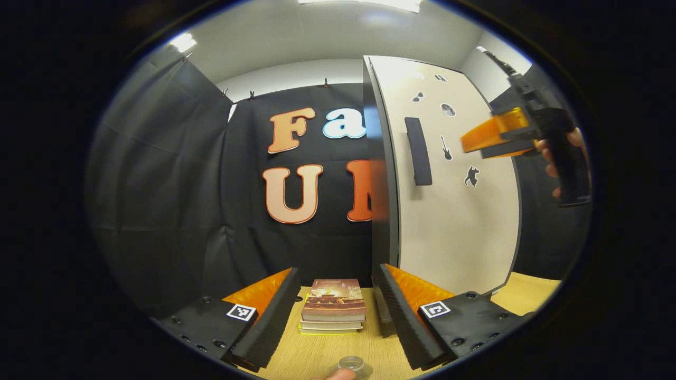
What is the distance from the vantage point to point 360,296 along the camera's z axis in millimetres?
422

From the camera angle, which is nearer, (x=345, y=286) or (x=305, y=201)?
(x=345, y=286)

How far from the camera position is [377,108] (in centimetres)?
34.2

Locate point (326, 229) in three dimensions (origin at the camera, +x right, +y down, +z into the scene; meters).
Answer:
(-0.051, 0.198, 0.728)

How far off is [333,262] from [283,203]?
390mm

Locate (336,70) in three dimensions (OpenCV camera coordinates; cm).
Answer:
(-0.8, -136.7, 129.0)

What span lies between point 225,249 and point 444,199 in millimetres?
923

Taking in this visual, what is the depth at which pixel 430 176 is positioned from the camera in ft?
0.92

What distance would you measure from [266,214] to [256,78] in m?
1.98

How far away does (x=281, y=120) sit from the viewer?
855 millimetres

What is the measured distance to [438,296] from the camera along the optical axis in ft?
0.24

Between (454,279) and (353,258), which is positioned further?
(353,258)

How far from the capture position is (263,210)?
2.590ft

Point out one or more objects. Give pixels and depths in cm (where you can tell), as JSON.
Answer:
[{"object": "counter", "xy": [338, 350]}, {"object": "dark vertical handle", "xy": [418, 150], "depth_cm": 29.2}, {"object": "bottle", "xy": [353, 365]}]

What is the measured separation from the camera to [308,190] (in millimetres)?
756

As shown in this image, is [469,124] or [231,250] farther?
[231,250]

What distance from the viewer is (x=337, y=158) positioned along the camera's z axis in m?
0.77

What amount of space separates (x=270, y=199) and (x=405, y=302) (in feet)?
2.61
